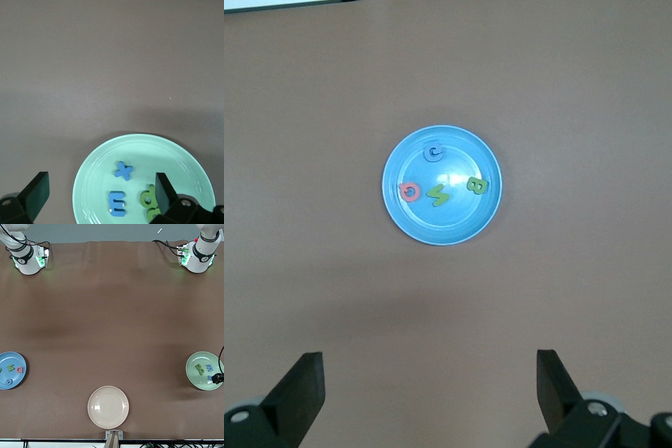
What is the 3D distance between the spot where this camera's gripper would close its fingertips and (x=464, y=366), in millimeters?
504

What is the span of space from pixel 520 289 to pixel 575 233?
5.42 inches

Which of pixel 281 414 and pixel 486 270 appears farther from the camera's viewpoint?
pixel 486 270

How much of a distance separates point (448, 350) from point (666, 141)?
20.67 inches

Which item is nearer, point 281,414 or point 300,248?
point 281,414

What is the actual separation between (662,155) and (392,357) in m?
0.587

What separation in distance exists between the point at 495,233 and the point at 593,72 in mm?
323

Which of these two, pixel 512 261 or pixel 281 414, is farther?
pixel 512 261

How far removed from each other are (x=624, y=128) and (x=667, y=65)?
12.9 cm

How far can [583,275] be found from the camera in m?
0.625

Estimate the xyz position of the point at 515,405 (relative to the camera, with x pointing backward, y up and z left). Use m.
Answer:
(-0.631, -0.321, -0.119)

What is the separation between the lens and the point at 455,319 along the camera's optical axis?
0.628 meters

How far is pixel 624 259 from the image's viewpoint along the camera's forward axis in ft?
2.043

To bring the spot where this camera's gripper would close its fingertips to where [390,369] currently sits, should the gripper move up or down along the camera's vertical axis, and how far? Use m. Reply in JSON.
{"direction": "down", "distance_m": 0.195}

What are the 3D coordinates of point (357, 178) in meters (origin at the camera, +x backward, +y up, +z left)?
(-0.625, 0.078, 0.155)

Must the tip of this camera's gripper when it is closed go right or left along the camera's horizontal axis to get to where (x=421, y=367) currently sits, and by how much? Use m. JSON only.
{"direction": "left", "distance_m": 0.038}

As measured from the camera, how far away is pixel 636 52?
0.610 meters

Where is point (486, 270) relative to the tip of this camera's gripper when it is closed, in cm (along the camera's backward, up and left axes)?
(-46.3, -2.0, -7.5)

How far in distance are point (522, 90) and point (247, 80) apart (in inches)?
18.61

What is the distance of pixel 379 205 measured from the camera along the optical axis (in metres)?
0.625

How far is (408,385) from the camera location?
2.071ft

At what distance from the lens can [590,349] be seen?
627 millimetres

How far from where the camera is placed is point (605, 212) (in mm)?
621

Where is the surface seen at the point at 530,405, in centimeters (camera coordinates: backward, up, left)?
(-63.0, -32.0, -14.6)

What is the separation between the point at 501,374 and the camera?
2.064ft
